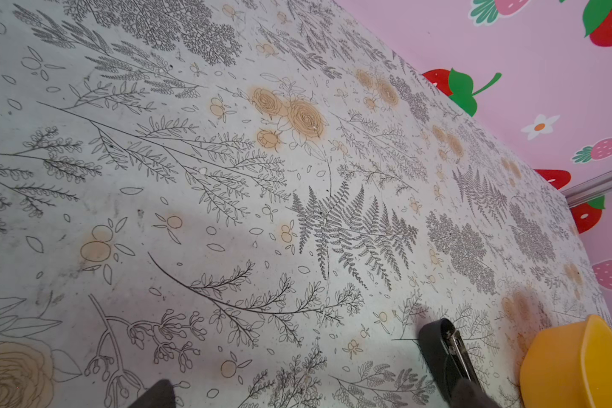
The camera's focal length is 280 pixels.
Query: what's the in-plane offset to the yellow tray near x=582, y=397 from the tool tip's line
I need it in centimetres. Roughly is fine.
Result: Right 25 cm, down 16 cm
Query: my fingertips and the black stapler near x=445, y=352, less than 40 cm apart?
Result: Yes
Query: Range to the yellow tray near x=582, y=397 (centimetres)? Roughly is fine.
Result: Approx. 26 cm
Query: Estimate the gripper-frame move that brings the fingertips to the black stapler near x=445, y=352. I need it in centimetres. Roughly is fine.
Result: Right 11 cm, down 10 cm, forward 11 cm
